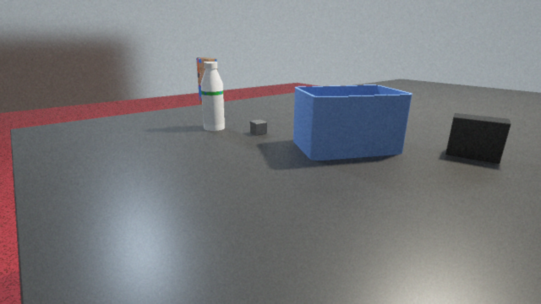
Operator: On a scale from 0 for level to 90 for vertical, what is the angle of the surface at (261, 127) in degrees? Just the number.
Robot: 89
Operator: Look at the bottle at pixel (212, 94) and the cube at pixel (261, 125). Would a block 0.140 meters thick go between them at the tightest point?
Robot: No.
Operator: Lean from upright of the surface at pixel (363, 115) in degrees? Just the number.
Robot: 0
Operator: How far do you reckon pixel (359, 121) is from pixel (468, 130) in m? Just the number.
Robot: 0.202
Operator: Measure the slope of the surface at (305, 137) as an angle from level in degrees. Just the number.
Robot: 90
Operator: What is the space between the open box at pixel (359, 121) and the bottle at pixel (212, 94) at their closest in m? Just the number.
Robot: 0.188
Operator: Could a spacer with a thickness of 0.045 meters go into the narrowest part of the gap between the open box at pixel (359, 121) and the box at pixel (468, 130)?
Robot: Yes.
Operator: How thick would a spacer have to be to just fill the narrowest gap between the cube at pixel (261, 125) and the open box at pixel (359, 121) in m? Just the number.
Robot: 0.075
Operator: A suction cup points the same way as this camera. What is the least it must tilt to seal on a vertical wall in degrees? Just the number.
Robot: 20
